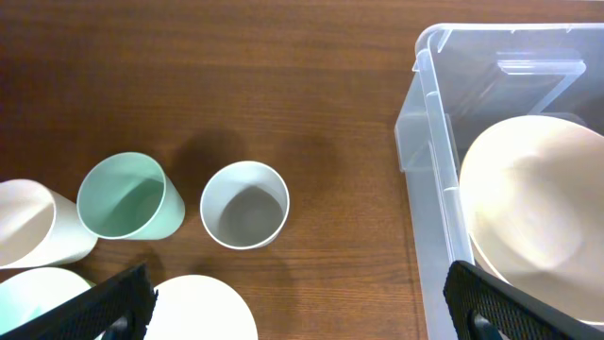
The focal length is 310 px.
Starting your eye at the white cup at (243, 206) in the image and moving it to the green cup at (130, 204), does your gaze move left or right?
left
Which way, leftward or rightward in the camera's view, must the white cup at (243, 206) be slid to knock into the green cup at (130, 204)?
leftward
